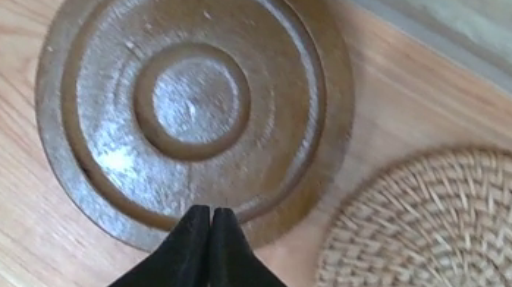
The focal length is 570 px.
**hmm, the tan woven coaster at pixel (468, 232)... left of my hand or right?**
right

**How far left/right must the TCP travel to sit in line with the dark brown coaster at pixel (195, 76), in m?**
0.007 to the left

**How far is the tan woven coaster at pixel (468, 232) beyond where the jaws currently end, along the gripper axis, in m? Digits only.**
0.021

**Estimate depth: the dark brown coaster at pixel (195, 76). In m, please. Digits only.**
0.194

